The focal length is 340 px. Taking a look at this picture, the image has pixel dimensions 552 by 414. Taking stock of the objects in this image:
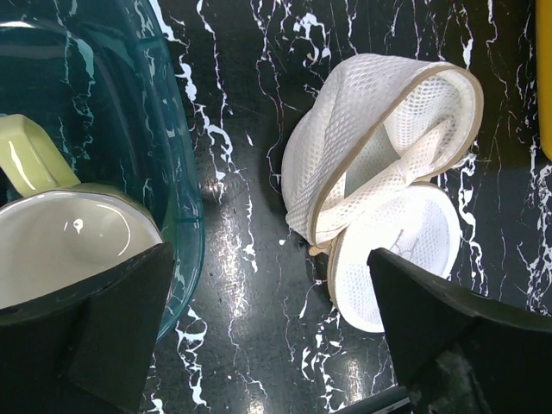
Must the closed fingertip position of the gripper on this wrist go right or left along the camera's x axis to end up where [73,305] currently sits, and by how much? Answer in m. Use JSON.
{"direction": "left", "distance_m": 0.046}

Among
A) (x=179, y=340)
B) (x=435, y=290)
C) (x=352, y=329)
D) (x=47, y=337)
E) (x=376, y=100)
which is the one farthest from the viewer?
(x=352, y=329)

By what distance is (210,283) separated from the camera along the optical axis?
0.955 ft

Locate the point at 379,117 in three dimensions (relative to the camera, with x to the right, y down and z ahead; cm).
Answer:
(5.8, -5.3, 19.2)

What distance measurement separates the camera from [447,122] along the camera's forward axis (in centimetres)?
29.0

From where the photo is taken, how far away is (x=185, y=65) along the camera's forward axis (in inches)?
10.39

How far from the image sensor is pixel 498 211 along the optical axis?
0.407m

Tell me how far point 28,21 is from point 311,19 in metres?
0.215

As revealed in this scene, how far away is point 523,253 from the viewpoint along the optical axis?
0.434 meters

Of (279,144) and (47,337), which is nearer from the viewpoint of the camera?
(47,337)

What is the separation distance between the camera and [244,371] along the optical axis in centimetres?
31.3

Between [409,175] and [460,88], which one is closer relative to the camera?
[460,88]

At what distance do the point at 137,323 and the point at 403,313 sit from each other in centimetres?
8.8

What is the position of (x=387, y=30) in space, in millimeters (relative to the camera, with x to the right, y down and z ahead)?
(107, -175, 324)

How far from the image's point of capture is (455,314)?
7.9cm

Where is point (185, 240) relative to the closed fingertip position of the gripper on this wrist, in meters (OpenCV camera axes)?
(-0.052, -0.002, 0.048)

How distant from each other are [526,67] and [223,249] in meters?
0.413

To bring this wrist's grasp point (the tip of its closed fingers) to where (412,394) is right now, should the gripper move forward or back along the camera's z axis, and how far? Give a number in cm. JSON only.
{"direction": "back", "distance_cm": 4.6}

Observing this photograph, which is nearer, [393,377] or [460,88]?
[460,88]

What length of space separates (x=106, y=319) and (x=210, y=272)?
0.659 ft

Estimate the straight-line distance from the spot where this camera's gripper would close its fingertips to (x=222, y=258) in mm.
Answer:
152

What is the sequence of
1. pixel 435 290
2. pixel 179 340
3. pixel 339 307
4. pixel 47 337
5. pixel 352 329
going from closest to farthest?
pixel 47 337 < pixel 435 290 < pixel 179 340 < pixel 339 307 < pixel 352 329

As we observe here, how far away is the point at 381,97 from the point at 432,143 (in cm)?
12.5

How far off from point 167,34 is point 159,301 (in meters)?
0.215

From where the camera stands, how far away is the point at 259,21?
0.280 meters

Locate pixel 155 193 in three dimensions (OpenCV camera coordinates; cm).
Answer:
(-9.0, -1.2, 25.0)

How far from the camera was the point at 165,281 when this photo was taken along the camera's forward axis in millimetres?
138
